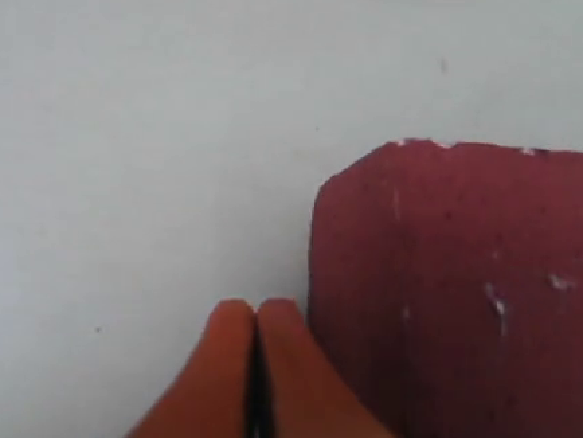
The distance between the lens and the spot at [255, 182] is 16.4 centimetres.
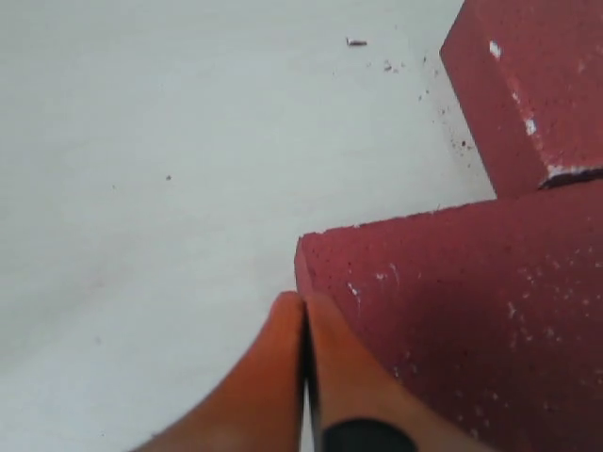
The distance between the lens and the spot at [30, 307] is 23.4 centimetres.
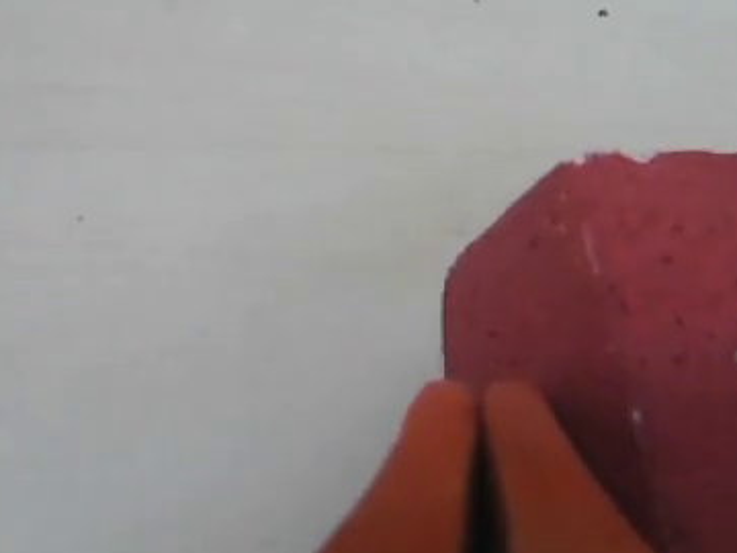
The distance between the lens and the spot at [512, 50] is 20.5 centimetres.
